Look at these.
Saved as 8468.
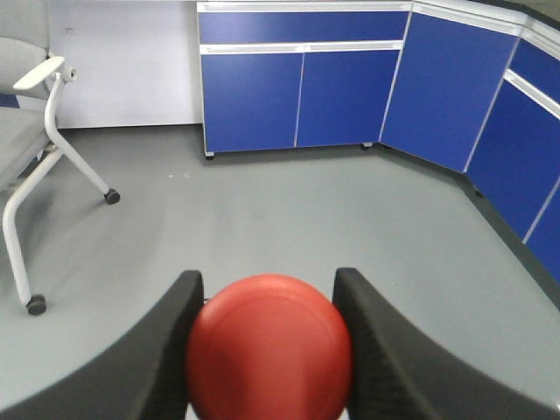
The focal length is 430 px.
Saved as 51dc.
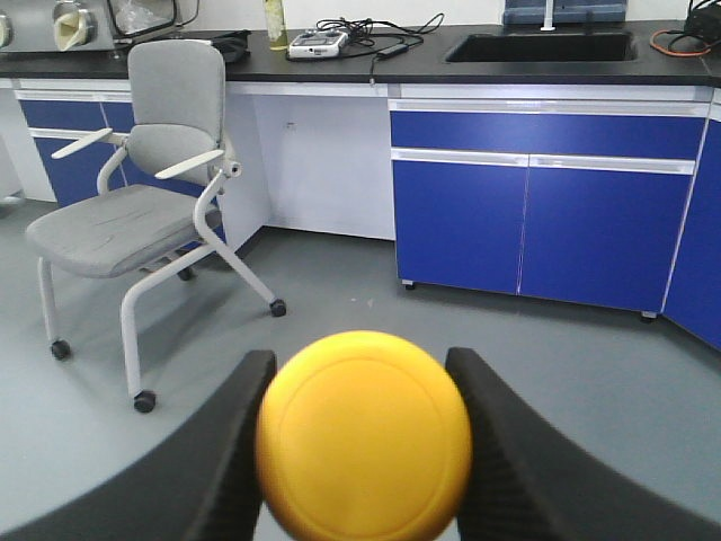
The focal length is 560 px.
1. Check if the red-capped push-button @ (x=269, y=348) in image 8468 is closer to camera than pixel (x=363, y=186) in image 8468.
Yep.
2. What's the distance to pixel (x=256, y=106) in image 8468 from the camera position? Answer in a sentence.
It's roughly 1.74 m from the lens.
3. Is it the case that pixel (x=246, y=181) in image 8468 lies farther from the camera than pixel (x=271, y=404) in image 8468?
Yep.
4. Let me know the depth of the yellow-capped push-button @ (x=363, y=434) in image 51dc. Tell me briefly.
About 0.09 m.
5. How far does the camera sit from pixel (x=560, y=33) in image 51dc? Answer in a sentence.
It's roughly 1.80 m from the lens.
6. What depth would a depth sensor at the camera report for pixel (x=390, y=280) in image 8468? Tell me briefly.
1.44 m.
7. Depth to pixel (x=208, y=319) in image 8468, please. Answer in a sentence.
I'd estimate 0.10 m.
